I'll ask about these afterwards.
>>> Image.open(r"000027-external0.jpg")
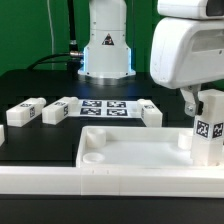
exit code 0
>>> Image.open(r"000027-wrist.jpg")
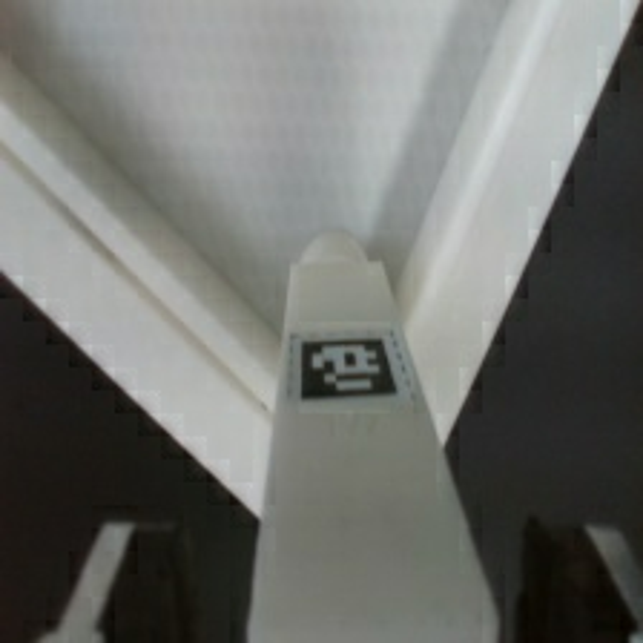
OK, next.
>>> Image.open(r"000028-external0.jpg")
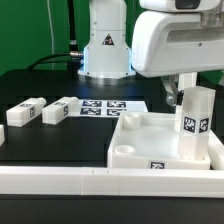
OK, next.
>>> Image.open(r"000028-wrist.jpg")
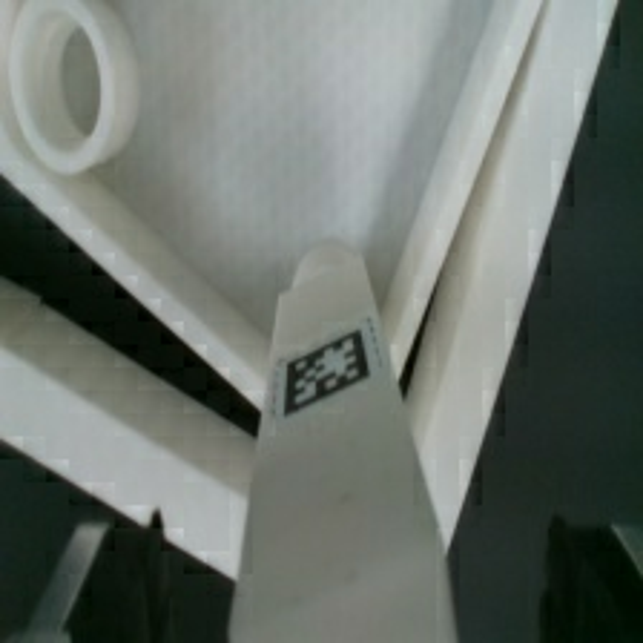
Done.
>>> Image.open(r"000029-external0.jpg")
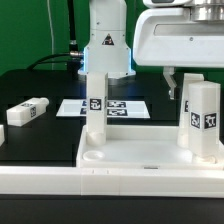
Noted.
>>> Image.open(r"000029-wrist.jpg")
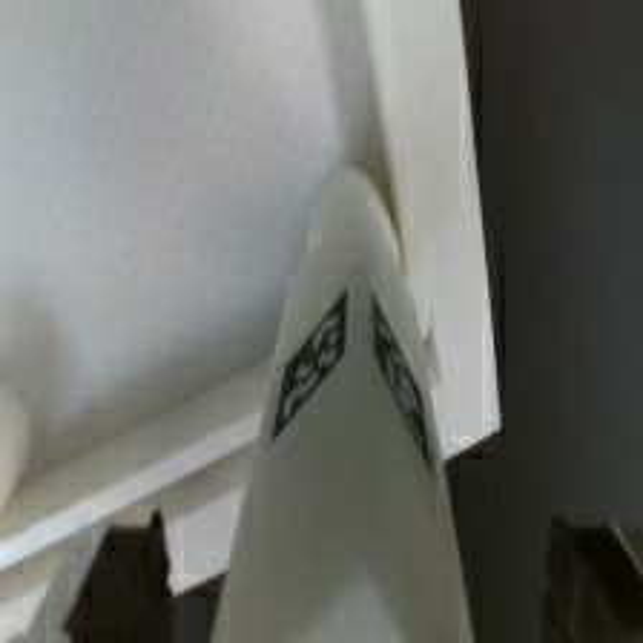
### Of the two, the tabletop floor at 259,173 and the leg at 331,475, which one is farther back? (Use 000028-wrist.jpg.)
The tabletop floor.

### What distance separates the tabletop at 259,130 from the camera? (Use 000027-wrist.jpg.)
Approximately 0.171 m.

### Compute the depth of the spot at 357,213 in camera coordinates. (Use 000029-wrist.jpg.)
Approximately 0.154 m.

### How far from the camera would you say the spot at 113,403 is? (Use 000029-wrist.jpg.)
Approximately 0.203 m.

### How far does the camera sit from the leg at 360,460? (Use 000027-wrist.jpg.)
Approximately 0.078 m.

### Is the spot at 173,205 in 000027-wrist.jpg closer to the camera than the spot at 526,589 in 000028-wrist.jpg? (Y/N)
Y.

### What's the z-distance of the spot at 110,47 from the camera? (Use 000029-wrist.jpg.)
Approximately 0.170 m.

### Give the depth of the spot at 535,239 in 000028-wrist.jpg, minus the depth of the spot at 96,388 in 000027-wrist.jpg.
-0.028 m.

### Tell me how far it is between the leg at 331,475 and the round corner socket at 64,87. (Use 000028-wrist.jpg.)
Approximately 0.150 m.

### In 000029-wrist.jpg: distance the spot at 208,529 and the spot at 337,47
Approximately 0.121 m.

